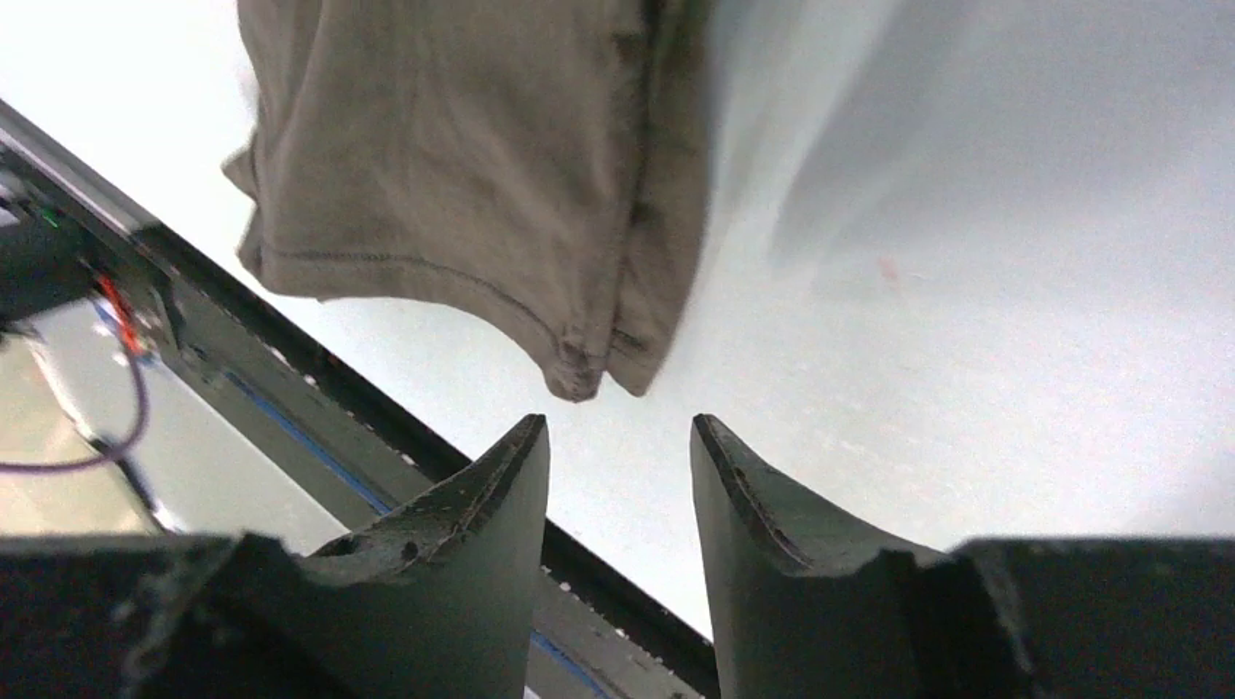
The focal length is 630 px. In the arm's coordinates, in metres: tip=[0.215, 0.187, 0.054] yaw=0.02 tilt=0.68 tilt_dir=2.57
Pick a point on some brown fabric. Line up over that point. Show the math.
Brown fabric: pixel (469, 168)
Where the gripper would land: (707, 346)
Error right in the image ≈ -0.075 m
Error up in the image ≈ 0.044 m
Image right, in the arm's axes = (cos(yaw), sin(yaw)) = (cos(0.02), sin(0.02)) = (1.000, 0.020)
Image up, in the arm's axes = (-sin(yaw), cos(yaw)) = (-0.020, 1.000)
Move = error right * image right + error up * image up = -0.075 * (1.000, 0.020) + 0.044 * (-0.020, 1.000) = (-0.076, 0.042) m
New position = tip + move = (0.215, 0.187) + (-0.076, 0.042) = (0.139, 0.229) m
Distance to move = sqrt((-0.076)^2 + 0.042^2) = 0.087 m
Lined up to begin with (within 0.02 m)? 0.087 >= 0.02, so no
